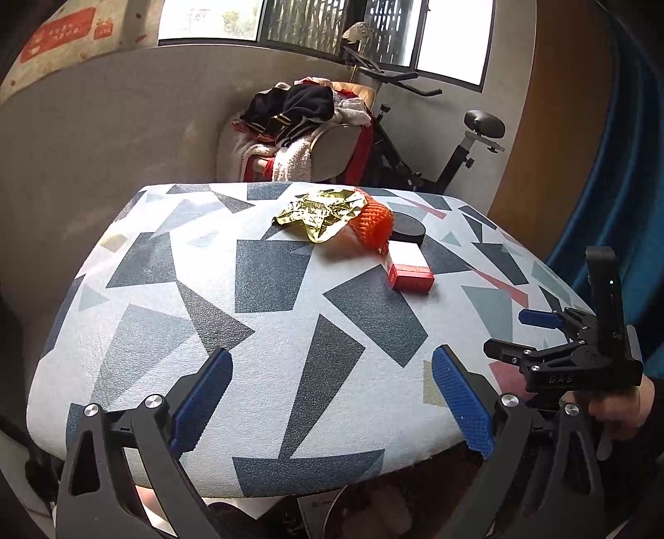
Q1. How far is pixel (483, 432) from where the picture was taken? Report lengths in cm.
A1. I'd say 6.2 centimetres.

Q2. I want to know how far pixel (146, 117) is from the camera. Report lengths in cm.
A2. 69.3 centimetres, roughly.

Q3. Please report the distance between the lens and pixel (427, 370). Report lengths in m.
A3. 0.235 metres or so.

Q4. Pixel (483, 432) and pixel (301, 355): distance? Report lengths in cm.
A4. Around 18.9 centimetres.

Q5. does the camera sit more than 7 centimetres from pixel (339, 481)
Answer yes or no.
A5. Yes

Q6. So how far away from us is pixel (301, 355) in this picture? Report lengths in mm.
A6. That's 232 millimetres.

